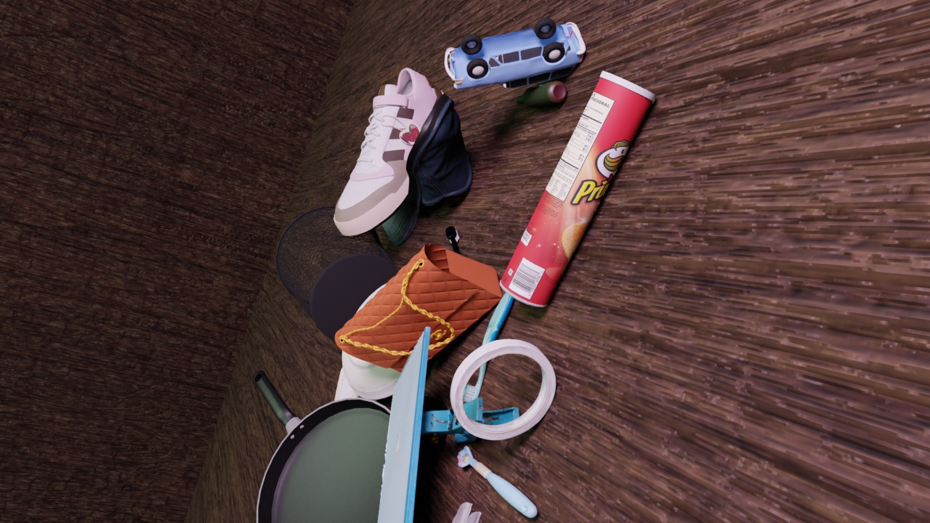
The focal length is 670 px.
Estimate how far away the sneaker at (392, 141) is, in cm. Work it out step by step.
Edge pixels: (412, 69), (354, 235)
Actual size parallel to the image plane ≈ 27.2 cm
Apparent size = √((412 − 354)² + (235 − 69)²) = 176 px
Depth = focal length × actual size ÷ apparent size = 670 × 27.2 ÷ 176 = 103.5 cm
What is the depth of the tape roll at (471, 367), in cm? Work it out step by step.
Edge pixels: (450, 387), (556, 387)
Actual size parallel to the image plane ≈ 9.1 cm
Apparent size = 556 − 450 = 106 px
Depth = focal length × actual size ÷ apparent size = 670 × 9.1 ÷ 106 = 57.5 cm
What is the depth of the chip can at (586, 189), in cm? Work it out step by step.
Edge pixels: (631, 82), (521, 302)
Actual size parallel to the image plane ≈ 22.6 cm
Apparent size = √((631 − 521)² + (302 − 82)²) = 246 px
Depth = focal length × actual size ÷ apparent size = 670 × 22.6 ÷ 246 = 61.6 cm
